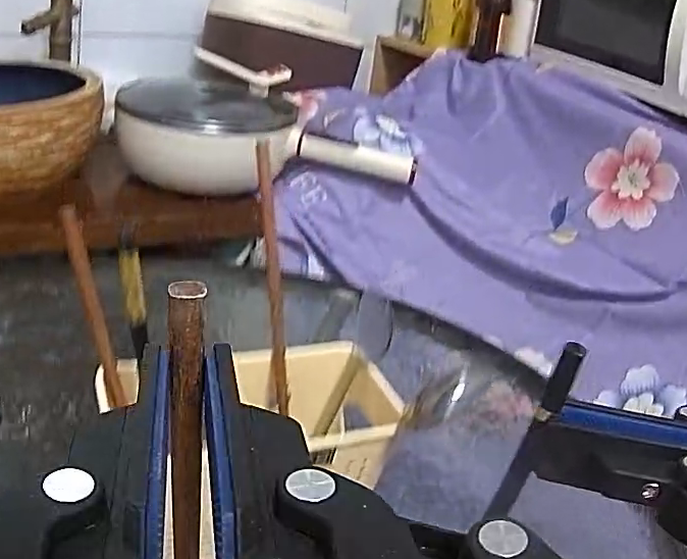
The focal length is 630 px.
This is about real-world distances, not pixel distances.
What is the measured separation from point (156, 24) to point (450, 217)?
0.68 metres

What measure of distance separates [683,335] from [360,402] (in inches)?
25.46

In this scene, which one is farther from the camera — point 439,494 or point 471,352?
point 471,352

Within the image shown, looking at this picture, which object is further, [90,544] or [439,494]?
[439,494]

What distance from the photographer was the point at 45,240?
0.73m

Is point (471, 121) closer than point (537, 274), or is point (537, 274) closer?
point (537, 274)

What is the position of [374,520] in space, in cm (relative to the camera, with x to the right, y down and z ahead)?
(0.5, 3.2, 8.0)

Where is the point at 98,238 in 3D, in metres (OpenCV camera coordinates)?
(-0.317, -0.051, 0.771)

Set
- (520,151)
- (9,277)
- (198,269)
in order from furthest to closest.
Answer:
(520,151) > (198,269) > (9,277)

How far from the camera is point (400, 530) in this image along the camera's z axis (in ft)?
0.26

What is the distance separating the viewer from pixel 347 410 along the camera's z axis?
0.36 m

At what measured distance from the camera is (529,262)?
0.91 metres

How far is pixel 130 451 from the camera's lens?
0.09 m

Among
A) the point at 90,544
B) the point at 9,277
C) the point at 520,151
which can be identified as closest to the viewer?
the point at 90,544

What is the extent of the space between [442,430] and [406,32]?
1113mm

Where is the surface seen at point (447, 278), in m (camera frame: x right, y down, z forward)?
(0.156, 0.001, 0.927)

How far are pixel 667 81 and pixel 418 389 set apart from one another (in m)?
0.72

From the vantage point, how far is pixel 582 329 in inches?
34.12

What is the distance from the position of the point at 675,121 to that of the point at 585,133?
0.549 feet

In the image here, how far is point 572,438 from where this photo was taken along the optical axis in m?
0.17

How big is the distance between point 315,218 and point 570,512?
23.27 inches

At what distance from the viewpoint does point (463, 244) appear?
36.79 inches

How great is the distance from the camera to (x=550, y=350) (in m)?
0.87
